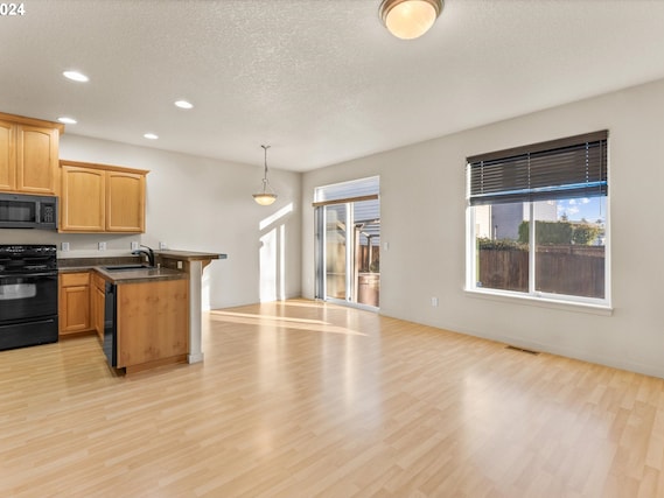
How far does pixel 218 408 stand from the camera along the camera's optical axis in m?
2.63

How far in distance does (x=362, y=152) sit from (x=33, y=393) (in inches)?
194

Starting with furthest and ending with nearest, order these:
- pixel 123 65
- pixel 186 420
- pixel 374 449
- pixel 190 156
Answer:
pixel 190 156, pixel 123 65, pixel 186 420, pixel 374 449

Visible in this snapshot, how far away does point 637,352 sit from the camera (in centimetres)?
316

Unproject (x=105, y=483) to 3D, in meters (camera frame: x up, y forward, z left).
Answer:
(-1.22, 1.84, 1.18)

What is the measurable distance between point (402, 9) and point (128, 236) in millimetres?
4943

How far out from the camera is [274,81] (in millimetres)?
3160

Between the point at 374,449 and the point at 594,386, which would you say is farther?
the point at 594,386

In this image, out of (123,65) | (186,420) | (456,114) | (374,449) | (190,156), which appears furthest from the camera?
(190,156)

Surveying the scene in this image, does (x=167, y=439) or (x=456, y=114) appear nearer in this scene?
(x=167, y=439)

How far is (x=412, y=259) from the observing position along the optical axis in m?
5.22

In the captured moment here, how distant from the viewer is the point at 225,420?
2.46 meters

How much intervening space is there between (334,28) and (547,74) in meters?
1.97

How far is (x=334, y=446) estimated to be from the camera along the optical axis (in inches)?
83.7

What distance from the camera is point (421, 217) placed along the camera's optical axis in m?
5.06

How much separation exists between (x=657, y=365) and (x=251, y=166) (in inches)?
252

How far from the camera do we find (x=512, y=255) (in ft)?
13.8

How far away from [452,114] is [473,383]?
2922mm

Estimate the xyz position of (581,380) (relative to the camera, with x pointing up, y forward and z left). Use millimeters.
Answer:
(-1193, 3016, -2264)

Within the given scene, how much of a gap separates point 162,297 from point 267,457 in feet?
6.87

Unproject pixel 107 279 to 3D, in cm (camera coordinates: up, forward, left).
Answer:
(-30, 346, 219)

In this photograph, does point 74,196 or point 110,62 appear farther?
point 74,196

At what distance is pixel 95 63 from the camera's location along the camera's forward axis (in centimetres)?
291
